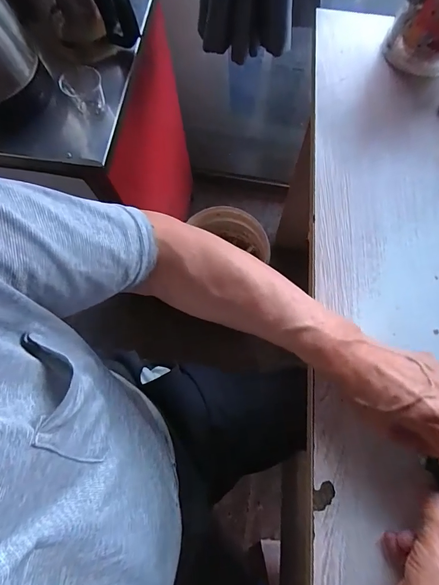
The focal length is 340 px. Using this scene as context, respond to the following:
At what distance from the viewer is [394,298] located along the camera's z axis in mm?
369

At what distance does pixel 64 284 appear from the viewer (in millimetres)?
275

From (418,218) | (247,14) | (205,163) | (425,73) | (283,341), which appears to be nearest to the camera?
(283,341)

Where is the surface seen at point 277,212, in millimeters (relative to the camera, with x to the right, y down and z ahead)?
(227, -294, 1231)

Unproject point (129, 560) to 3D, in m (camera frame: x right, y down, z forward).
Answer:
(-0.071, 0.224, 0.297)

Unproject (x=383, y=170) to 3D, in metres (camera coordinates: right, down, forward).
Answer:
(0.222, -0.162, 0.428)

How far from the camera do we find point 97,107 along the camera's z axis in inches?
20.28

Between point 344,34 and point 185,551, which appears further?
point 185,551

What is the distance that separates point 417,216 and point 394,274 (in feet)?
0.30

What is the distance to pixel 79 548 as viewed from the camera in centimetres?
25.6

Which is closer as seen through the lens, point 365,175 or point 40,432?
point 40,432

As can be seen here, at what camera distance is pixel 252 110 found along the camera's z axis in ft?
3.78

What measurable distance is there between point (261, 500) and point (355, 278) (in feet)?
2.80

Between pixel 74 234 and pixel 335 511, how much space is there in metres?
0.34

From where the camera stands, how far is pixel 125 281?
31.1 cm

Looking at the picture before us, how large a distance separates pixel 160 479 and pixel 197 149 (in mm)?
1026

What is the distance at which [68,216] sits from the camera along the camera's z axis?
0.27m

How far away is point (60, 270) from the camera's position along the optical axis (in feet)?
0.88

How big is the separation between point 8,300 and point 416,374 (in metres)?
0.32

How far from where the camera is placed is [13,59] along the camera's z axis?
47.1 cm

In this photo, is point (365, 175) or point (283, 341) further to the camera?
point (365, 175)

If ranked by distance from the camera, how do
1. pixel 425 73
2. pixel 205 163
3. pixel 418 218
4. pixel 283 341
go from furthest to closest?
pixel 205 163, pixel 425 73, pixel 418 218, pixel 283 341
